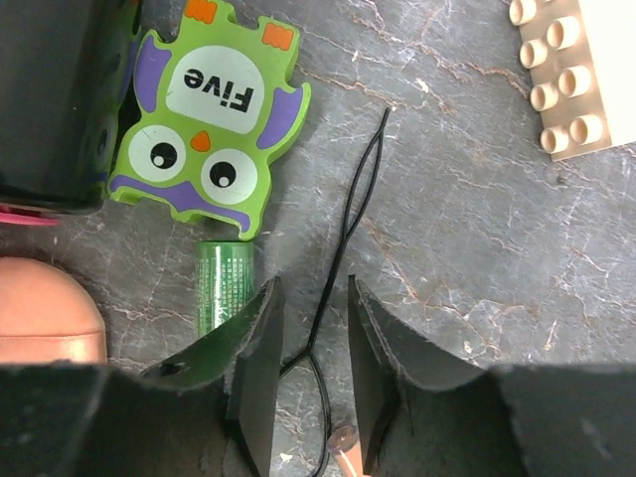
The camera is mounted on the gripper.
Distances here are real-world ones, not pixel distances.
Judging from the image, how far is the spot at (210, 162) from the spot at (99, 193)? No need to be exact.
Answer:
The distance of the spot at (210, 162) from the spot at (99, 193) is about 3cm.
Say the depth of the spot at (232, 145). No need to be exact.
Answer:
The distance from the camera to the spot at (232, 145) is 13cm.
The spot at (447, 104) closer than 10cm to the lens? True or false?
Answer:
false
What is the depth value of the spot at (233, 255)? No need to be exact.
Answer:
The spot at (233, 255) lies at roughly 14cm from the camera.
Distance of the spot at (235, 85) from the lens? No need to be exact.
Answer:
The spot at (235, 85) sits 13cm from the camera.
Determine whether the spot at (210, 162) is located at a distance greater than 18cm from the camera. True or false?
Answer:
false
